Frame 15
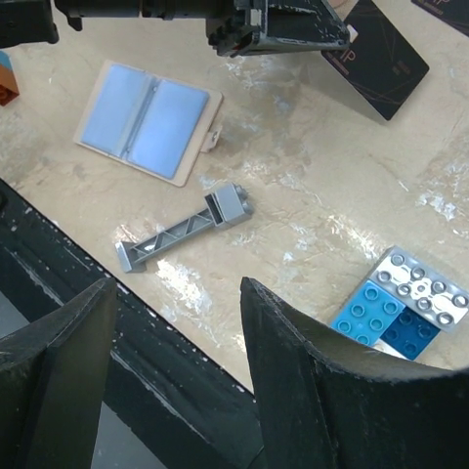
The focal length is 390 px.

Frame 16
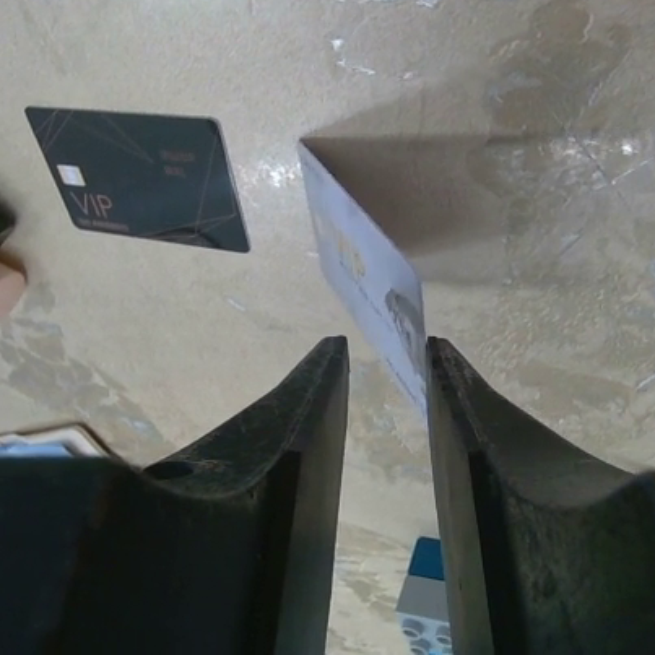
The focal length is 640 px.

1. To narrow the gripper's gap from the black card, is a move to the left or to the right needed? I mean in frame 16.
Left
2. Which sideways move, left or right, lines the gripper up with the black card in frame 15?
Right
